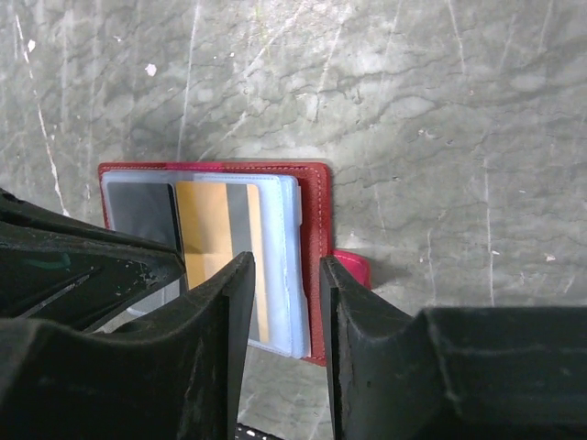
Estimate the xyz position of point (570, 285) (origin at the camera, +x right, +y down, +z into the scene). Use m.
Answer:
(0.099, 0.025, 0.131)

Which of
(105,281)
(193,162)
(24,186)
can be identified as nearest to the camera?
(105,281)

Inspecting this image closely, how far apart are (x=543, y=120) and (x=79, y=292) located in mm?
201

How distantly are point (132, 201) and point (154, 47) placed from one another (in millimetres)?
87

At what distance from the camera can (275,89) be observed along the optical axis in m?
0.166

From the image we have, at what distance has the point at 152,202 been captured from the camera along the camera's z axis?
20.6cm

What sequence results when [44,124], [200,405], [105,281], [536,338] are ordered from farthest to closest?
[44,124], [105,281], [200,405], [536,338]

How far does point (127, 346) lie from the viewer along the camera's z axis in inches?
1.81

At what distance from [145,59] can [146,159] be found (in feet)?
0.185

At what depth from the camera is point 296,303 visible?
0.573 ft

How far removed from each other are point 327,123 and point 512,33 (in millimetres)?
74

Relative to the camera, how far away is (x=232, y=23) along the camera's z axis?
0.550 feet

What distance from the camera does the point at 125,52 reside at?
203 mm

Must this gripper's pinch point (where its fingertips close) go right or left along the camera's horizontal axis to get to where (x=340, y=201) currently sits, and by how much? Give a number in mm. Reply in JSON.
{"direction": "right", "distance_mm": 21}

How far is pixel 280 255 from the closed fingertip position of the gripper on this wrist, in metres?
0.024

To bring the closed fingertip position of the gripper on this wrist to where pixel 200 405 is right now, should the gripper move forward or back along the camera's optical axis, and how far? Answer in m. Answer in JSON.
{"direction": "back", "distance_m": 0.071}

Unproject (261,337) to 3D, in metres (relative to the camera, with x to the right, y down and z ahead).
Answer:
(-0.021, 0.064, 0.192)

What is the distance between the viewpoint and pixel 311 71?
156 mm

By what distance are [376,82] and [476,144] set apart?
46mm

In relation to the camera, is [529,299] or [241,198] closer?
[529,299]

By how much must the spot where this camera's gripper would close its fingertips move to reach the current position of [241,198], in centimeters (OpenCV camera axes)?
(-2.5, -2.6, 2.6)

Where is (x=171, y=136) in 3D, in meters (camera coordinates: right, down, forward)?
(-0.072, -0.046, 0.201)

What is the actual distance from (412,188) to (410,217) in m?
0.013

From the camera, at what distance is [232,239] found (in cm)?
18.5

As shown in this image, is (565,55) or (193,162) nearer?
(565,55)

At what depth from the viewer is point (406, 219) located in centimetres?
15.3
